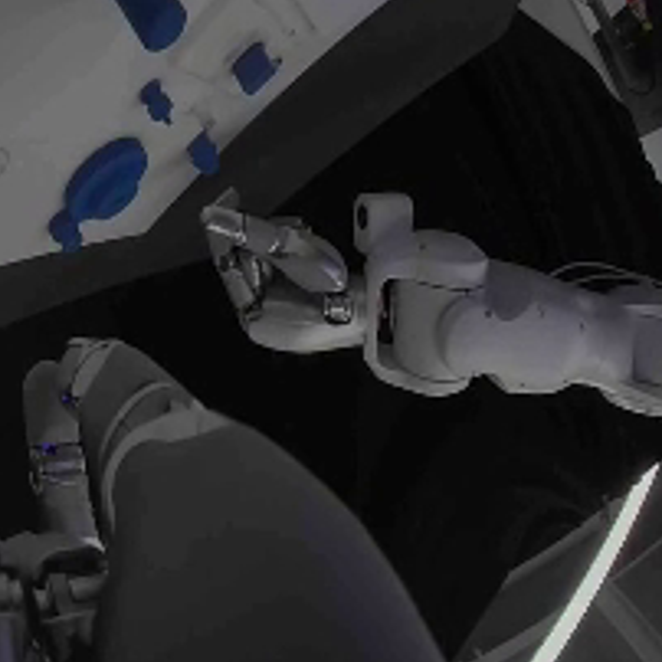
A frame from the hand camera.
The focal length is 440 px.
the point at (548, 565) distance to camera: 2.40 metres
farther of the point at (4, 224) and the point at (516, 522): The point at (516, 522)
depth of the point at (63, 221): 0.27 metres
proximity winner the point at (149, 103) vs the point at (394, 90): The point at (149, 103)
